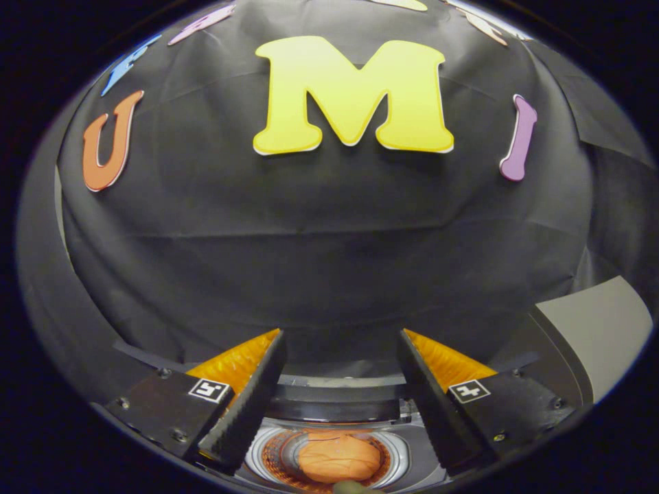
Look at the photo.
Comparing how far the point at column 443, row 358 and the point at column 428, row 346 are from the camera, the farther is the point at column 428, row 346.
The point at column 233, row 383 is at a depth of 8 centimeters.
In camera coordinates, the point at column 412, row 346 has a depth of 12 centimeters.
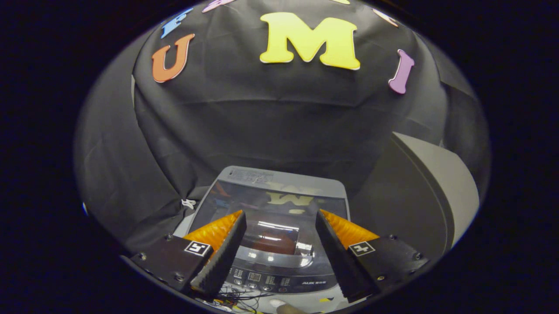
Comparing how far the point at column 229, row 230 and the point at column 222, row 246 are from the camera, the farther is the point at column 229, row 230.
The point at column 206, row 240 is at a depth of 8 centimeters.
In camera coordinates, the point at column 325, row 229 has a depth of 11 centimeters.
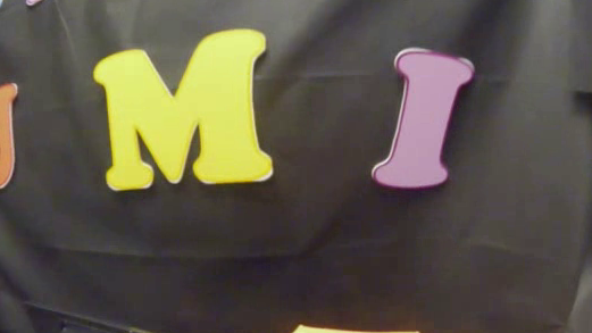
The point at column 441, row 282 is at a depth of 60 centimeters.
In camera coordinates, the point at column 231, row 280 has a depth of 68 centimeters.
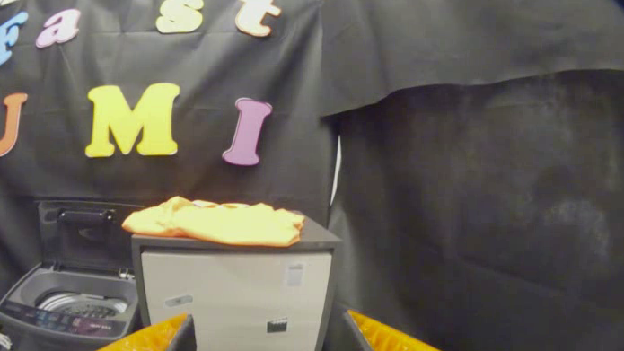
The point at column 314, row 139 is at a depth of 113 centimeters.
In camera coordinates, the point at column 207, row 91 has a depth of 101 centimeters.
